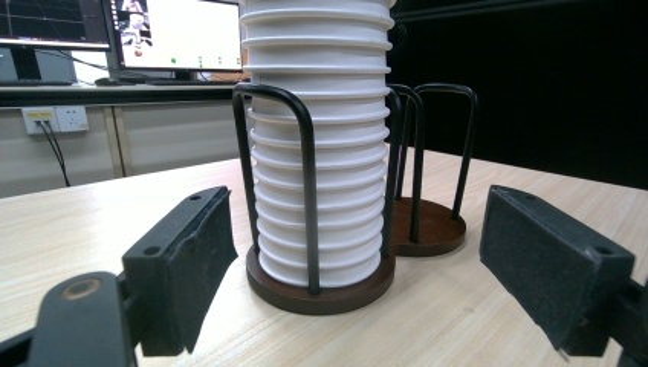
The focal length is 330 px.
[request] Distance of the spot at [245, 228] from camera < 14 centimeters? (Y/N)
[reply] N.
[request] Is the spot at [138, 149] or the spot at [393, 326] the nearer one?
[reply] The spot at [393, 326].
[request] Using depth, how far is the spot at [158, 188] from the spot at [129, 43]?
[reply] About 146.5 centimeters.
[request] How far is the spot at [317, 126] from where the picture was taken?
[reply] About 17.2 centimeters.
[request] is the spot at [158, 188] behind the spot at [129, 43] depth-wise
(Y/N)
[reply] N.
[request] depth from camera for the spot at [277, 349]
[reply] About 17.4 centimeters.
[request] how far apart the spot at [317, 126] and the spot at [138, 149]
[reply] About 144.6 centimeters.
